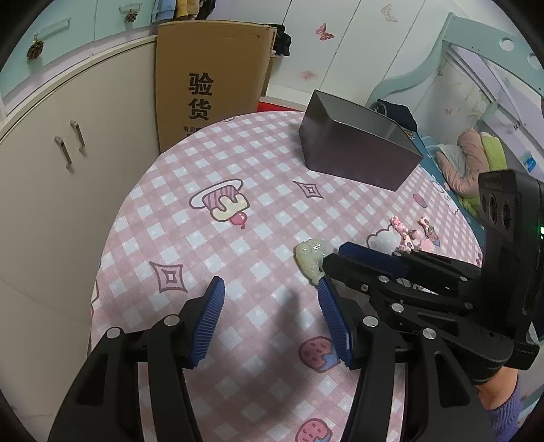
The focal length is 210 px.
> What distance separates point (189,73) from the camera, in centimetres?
61.4
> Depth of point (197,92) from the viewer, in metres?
0.693
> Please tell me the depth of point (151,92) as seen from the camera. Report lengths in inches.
26.0
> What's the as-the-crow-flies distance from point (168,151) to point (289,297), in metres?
0.193
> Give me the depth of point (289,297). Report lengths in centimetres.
14.8
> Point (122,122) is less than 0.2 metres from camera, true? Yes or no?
no
